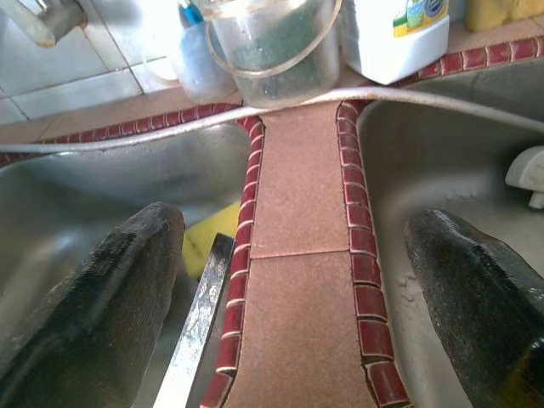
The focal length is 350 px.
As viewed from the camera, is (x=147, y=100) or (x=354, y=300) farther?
(x=147, y=100)

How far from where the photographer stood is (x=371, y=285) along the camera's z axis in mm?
190

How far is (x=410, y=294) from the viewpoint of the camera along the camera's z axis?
1.104 feet

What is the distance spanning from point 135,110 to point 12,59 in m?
0.169

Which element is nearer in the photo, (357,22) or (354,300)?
(354,300)

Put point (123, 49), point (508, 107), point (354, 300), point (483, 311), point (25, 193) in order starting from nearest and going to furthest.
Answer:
point (483, 311) < point (354, 300) < point (508, 107) < point (123, 49) < point (25, 193)

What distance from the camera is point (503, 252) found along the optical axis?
0.070 meters

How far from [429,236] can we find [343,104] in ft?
0.784

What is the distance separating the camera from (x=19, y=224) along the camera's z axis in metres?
0.459

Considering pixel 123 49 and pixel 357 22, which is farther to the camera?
pixel 123 49

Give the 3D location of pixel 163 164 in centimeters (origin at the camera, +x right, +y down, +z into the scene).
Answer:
(-12.9, -4.3, 40.4)

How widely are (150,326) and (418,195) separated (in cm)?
37.7

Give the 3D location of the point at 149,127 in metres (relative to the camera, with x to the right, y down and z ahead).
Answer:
(-0.138, -0.083, 0.382)

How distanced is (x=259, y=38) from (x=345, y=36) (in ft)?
0.282

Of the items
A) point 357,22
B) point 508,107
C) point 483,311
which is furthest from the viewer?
point 508,107

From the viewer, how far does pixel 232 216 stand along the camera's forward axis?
0.420 metres

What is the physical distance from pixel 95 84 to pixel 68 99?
5.2 cm

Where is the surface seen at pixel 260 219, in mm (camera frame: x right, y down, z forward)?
(-9, 13, 241)

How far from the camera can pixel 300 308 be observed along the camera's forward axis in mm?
188

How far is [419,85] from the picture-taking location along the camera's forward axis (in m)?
0.313

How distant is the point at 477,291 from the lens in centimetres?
6.9

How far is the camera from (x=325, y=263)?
8.00 inches
